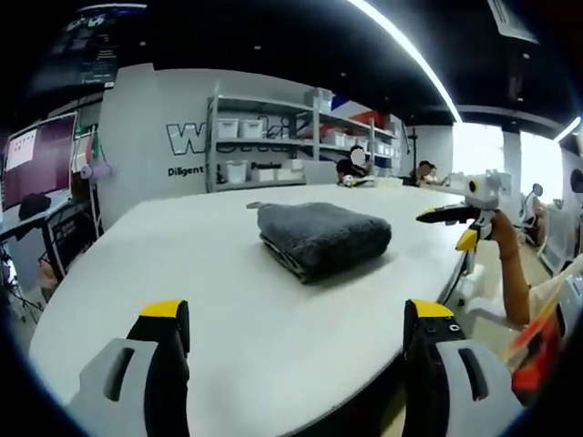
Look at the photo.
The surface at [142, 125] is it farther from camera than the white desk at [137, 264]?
yes
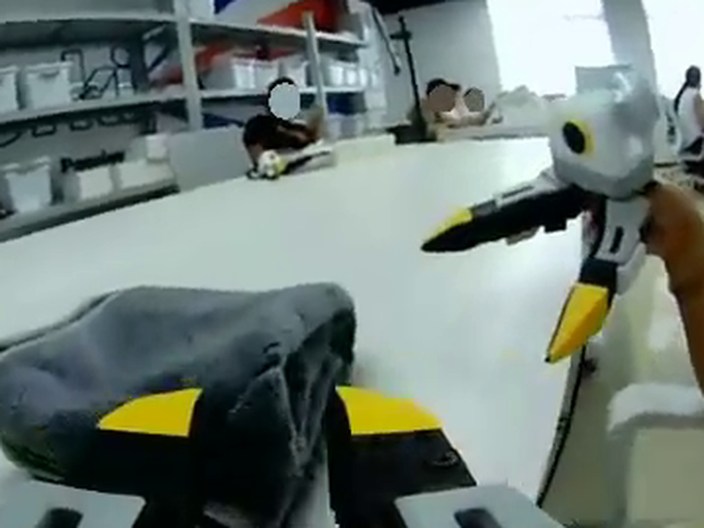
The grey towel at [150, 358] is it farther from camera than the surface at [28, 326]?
no
